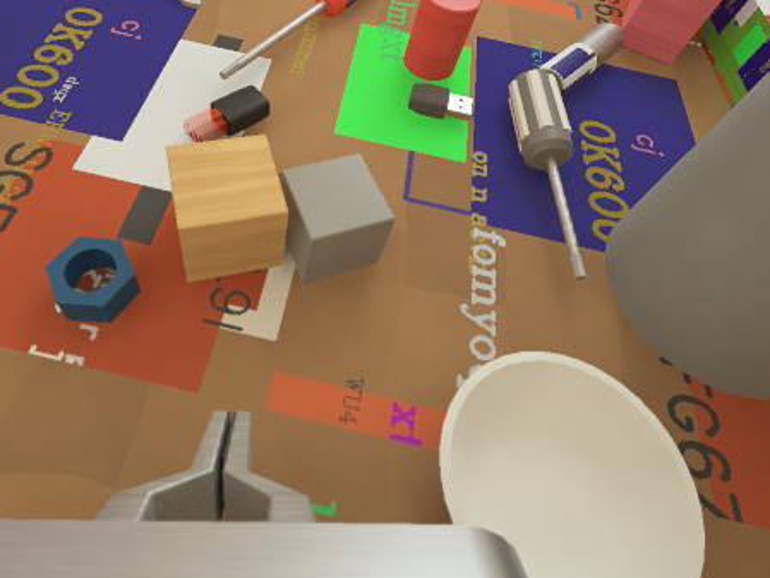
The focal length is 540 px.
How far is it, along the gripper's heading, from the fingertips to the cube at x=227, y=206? 4.0 cm from the fingertips.
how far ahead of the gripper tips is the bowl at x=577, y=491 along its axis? 0.6 cm forward.
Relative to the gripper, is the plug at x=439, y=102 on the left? no
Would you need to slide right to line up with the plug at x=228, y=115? no
